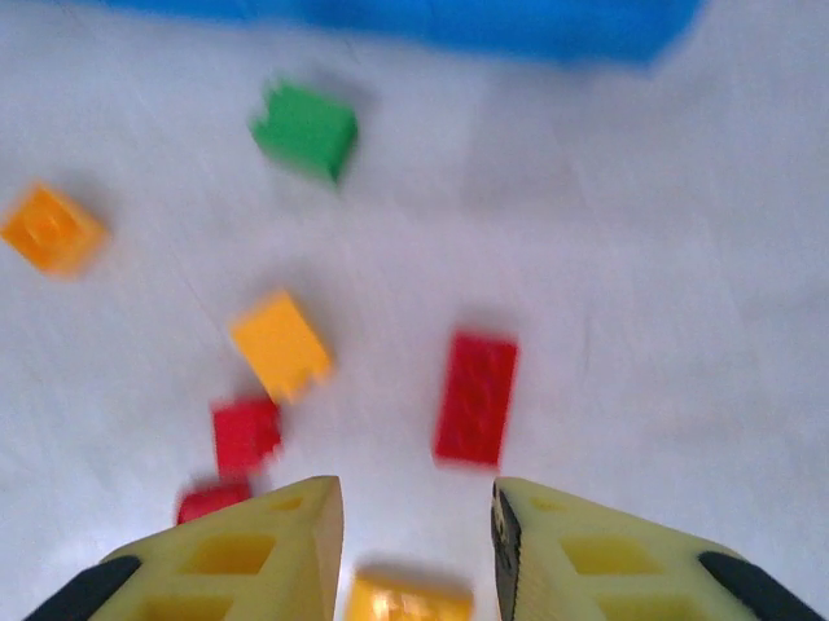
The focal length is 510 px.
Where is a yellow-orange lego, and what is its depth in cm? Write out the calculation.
Position in the image: (49, 229)
Opposite edges: (30, 261), (76, 205)
Size in the image = √((76 - 30)² + (261 - 205)²) = 72 px
Physical size ≈ 3.4 cm
Distance from the camera = focal length · physical size / size in the image = 510 · 3.4 / 72 = 24.1 cm
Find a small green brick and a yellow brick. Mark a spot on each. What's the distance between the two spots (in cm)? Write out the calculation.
Small green brick: at (306, 130), depth ≈ 23.1 cm
Yellow brick: at (381, 598), depth ≈ 25.1 cm
Offset in the image plane ≈ 22.7 cm
Depth offset = 25.1 - 23.1 = 2.0 cm
Total distance = √(offset in the image plane² + depth offset²) = √(22.7² + 2.0²) = 22.8 cm
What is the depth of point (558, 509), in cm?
7.6
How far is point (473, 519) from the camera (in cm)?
26.1
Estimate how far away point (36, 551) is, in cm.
25.2
